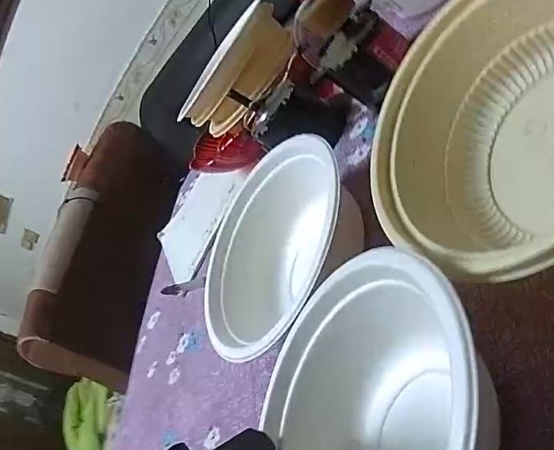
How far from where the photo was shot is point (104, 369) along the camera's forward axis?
1.393m

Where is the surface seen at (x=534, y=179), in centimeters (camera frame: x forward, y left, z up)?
(18.5, -10.5, 2.3)

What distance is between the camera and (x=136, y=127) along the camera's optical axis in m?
1.963

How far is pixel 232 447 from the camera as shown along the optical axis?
185 mm

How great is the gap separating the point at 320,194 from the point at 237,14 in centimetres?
130.0

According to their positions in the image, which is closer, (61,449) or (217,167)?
(217,167)

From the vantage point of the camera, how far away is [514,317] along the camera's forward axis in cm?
16.6

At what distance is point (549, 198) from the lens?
0.175 metres

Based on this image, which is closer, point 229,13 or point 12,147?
point 229,13

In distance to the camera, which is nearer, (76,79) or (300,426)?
(300,426)

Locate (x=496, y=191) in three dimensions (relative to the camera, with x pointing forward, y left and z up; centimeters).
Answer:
(20.3, -9.5, 1.8)

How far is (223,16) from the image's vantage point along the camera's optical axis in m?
1.436

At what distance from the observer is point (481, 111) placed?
0.715 ft

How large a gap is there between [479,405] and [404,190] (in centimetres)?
10.9

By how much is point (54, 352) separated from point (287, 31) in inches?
49.01

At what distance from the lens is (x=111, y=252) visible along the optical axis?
159.0 cm

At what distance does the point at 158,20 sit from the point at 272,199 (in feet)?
5.266

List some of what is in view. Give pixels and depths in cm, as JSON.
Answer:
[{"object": "beige ribbed bowl", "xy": [527, 115], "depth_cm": 20.1}]
